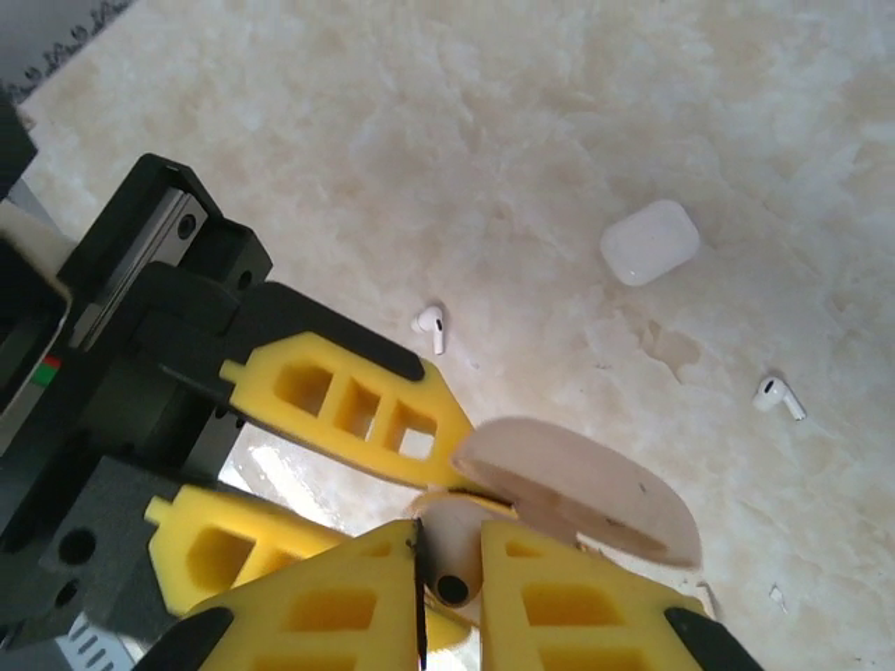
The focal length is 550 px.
Compute the lateral displacement of the pebble-shaped white charging case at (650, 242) from the center of the fingertips. Measure in mm. Tell me briefly. -> About 132 millimeters to the right, I think.
How far in front of the tool tip does the pebble-shaped white charging case sit along the gripper's axis, ignoring sideways offset (mm)? Tell me briefly. -> That'd be 277 millimeters.
